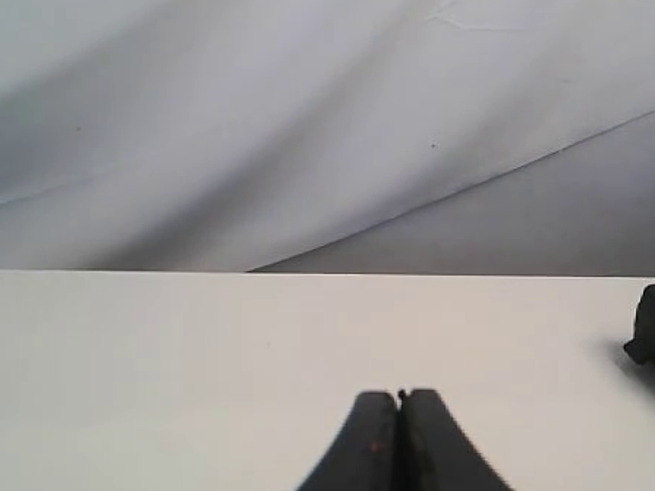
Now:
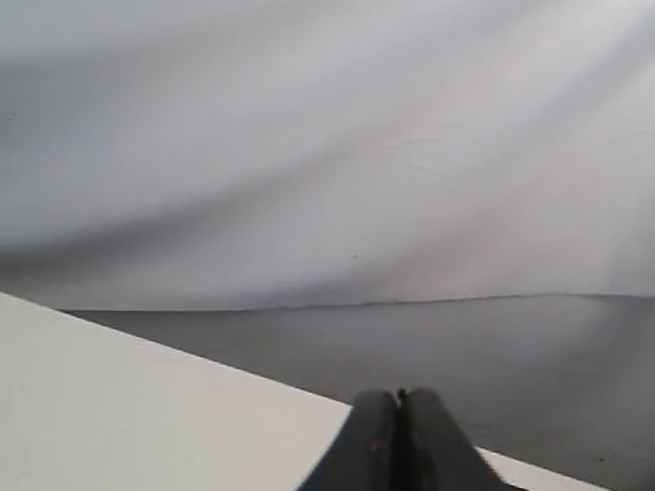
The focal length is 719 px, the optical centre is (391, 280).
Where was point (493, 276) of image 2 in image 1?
[578, 116]
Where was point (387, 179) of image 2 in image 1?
[439, 54]
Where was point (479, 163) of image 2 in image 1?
[525, 2]
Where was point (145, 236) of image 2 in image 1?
[235, 194]
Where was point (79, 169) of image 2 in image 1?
[155, 151]
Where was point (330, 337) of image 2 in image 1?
[438, 234]
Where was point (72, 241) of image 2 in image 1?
[174, 221]
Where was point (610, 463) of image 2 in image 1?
out of view
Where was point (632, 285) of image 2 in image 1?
out of view
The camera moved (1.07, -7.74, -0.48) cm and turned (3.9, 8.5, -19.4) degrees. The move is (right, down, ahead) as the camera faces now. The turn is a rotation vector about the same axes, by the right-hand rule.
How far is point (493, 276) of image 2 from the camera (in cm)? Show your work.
Same point in image 1: (578, 116)
Lens distortion: small
Corrected for the turn = (578, 116) rotated by (-3.9, -8.5, 19.4) degrees = (502, 221)
Parallax in y = 221 - 276 = -55 px
Pixels from centre = 221 - 280 = -59 px
Depth = (focal length * move down - pixels from centre * move ahead) / parallax = (719 * (-7.74) - (-59) * (-0.48)) / (-55) = (-5565.06 - 28.32) / (-55) = -5593.38 / (-55) = 101.7 cm
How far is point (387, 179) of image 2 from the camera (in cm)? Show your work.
Same point in image 1: (439, 54)
Lens distortion: small
Corrected for the turn = (439, 54) rotated by (-3.9, -8.5, 19.4) degrees = (397, 117)
Parallax in y = 117 - 179 = -62 px
Pixels from centre = 117 - 280 = -163 px
Depth = (focal length * move down - pixels from centre * move ahead) / parallax = (719 * (-7.74) - (-163) * (-0.48)) / (-62) = (-5565.06 - 78.24) / (-62) = -5643.3 / (-62) = 91.0 cm
